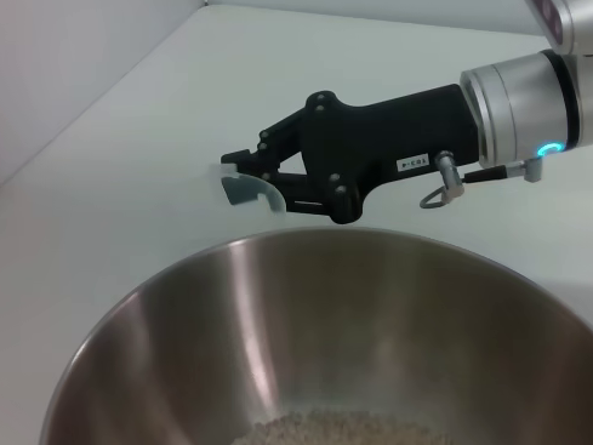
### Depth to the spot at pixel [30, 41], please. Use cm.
53.9 cm

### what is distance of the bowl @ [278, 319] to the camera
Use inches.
14.2 in

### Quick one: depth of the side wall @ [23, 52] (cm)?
53.3 cm

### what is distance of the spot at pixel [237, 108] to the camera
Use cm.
63.8 cm

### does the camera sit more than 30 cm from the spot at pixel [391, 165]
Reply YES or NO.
YES

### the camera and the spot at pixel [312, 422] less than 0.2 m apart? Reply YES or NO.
NO

